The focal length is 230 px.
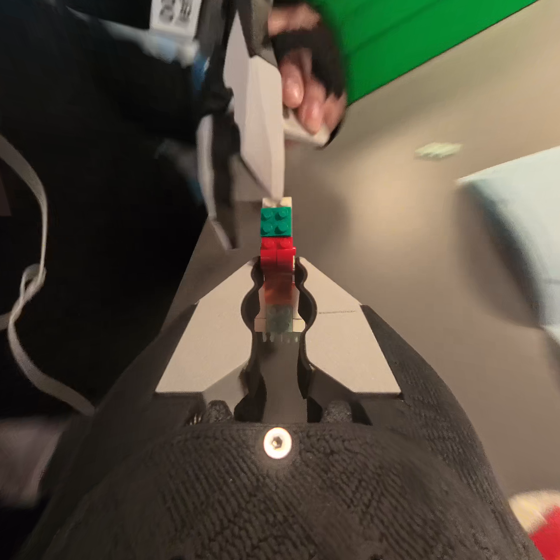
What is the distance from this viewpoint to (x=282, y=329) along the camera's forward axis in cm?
13.6

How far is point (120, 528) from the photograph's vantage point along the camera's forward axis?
4.0 centimetres

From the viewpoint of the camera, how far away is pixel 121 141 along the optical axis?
0.837ft

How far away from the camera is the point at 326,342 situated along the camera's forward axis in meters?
0.079

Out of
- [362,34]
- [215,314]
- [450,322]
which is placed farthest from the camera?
[362,34]

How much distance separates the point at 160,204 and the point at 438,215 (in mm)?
278

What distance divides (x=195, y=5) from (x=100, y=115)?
15.8cm

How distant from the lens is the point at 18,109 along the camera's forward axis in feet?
0.620

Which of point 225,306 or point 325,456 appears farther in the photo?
point 225,306

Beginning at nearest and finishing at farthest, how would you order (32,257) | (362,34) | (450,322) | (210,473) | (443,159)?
(210,473) < (450,322) < (32,257) < (443,159) < (362,34)

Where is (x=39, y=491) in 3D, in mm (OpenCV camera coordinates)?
(-316, 278, 309)

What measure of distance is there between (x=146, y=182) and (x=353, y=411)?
0.986 feet

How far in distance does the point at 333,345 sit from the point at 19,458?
0.471 m

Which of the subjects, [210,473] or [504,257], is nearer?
[210,473]

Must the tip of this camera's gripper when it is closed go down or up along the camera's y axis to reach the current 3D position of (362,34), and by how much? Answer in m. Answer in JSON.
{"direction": "up", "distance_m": 0.232}

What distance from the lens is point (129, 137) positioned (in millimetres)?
266

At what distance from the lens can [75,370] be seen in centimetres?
20.6

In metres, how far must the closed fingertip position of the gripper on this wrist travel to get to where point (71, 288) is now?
0.182

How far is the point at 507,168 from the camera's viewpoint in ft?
0.553

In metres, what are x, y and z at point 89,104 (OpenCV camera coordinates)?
(-0.191, -0.176, 0.235)

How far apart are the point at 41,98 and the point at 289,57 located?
8.80 inches

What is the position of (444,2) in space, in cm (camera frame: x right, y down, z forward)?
(16.2, -27.4, 23.2)

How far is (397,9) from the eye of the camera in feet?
0.744

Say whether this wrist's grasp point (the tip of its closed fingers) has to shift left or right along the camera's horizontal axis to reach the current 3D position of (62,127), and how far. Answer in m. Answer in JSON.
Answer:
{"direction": "left", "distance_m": 0.195}

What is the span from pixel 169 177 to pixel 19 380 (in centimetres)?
24.3

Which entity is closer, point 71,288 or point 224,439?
point 224,439

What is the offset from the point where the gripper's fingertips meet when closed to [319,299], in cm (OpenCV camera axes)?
(1.7, 2.2, -5.5)
